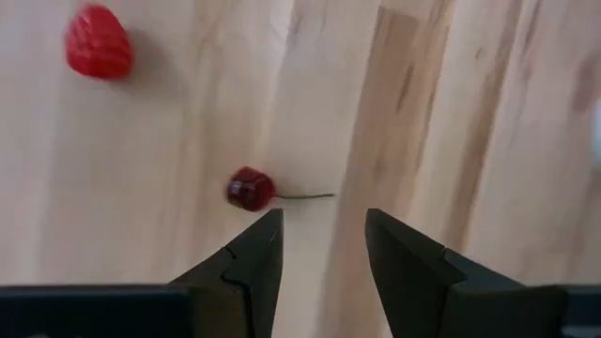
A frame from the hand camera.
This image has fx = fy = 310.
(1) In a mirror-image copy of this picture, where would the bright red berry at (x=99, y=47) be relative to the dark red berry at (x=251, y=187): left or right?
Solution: right
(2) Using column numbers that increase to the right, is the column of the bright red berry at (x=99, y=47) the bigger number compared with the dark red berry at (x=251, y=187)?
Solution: no
